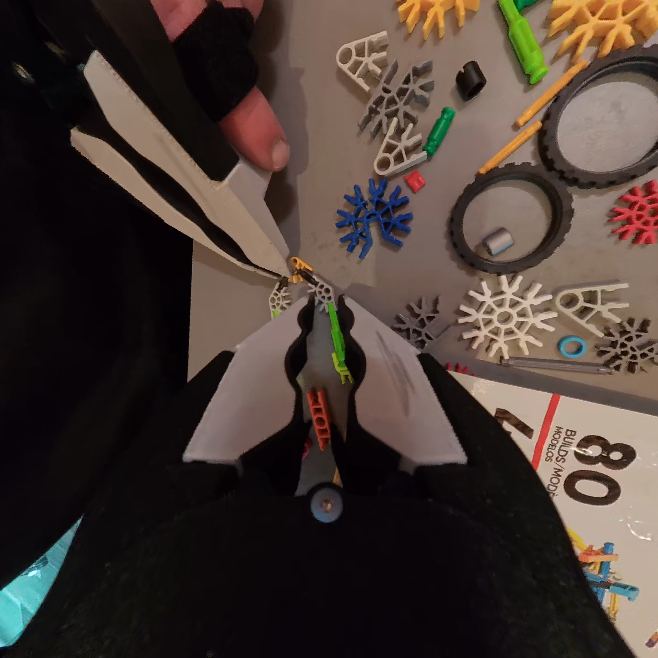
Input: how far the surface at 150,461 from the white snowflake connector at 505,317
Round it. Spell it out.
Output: Fourteen centimetres.
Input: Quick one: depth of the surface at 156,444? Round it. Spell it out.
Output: Seven centimetres.
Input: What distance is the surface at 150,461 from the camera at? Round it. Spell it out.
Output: Six centimetres.
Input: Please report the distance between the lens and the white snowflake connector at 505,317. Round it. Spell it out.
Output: Thirteen centimetres.
